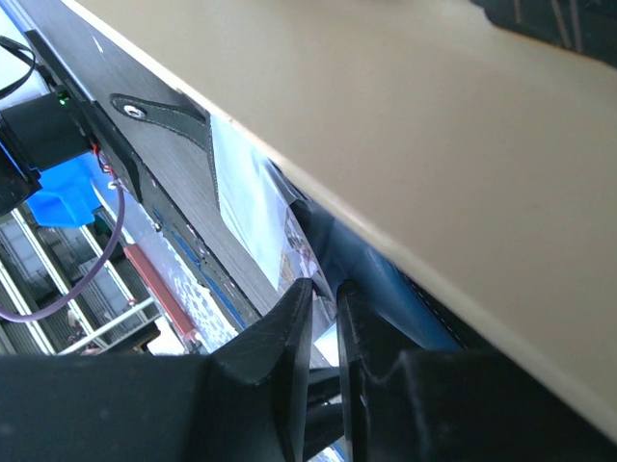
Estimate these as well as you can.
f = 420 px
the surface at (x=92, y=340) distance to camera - 3463 mm
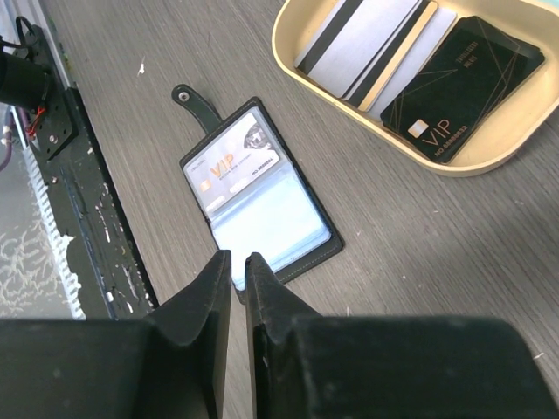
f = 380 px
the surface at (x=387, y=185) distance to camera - 289 mm
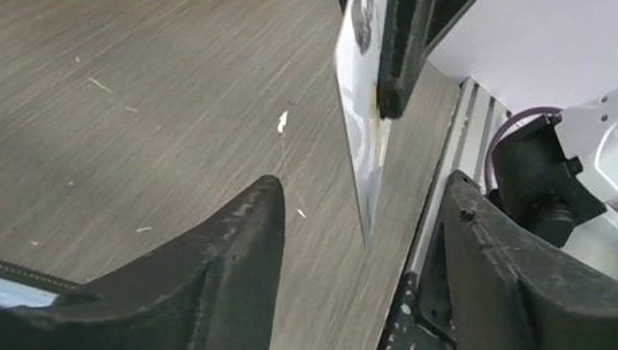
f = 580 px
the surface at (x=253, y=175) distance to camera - 448 mm
